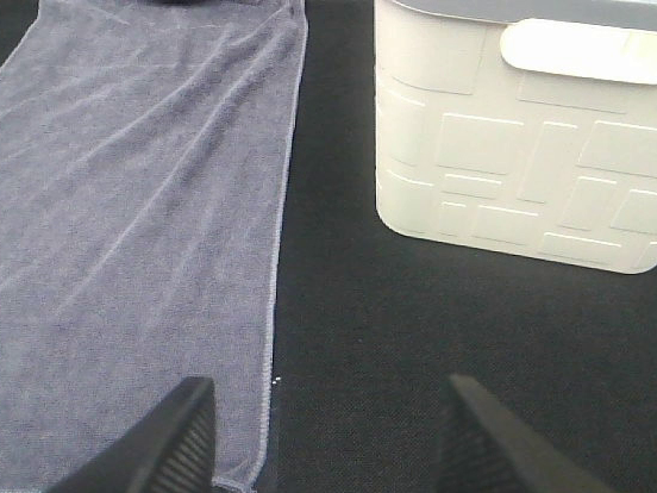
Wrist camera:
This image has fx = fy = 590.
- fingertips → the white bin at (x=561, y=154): 29.7 cm
